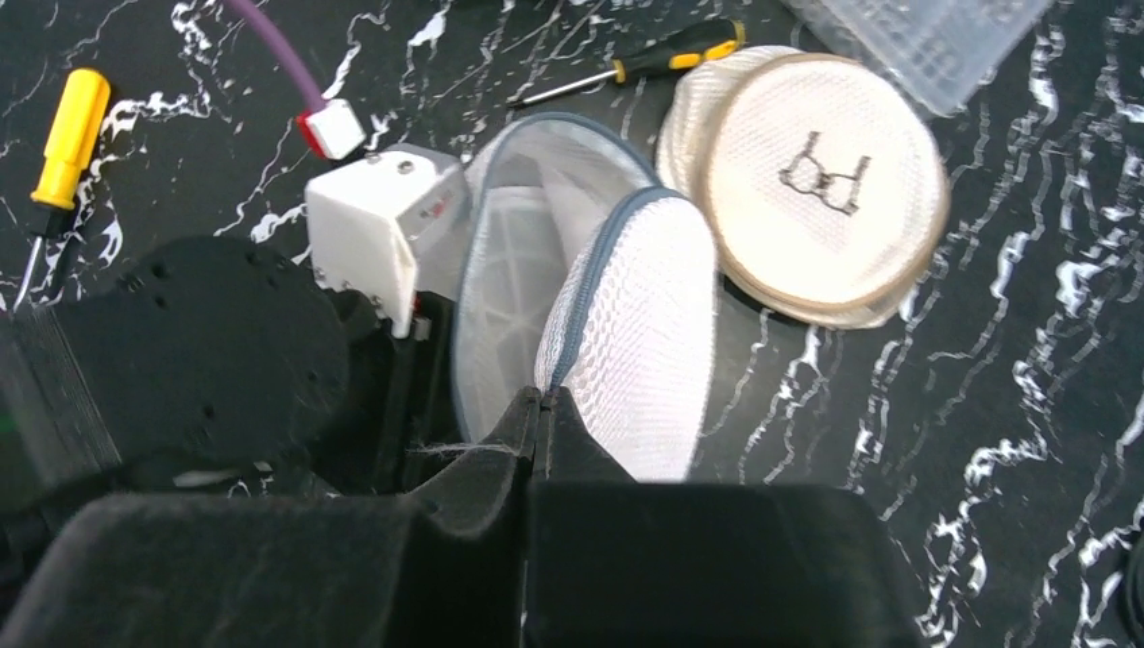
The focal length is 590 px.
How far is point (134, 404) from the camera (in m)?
0.117
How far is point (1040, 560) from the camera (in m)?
0.412
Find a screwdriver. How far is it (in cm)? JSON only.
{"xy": [704, 41], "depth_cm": 36.9}
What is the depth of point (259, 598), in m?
0.030
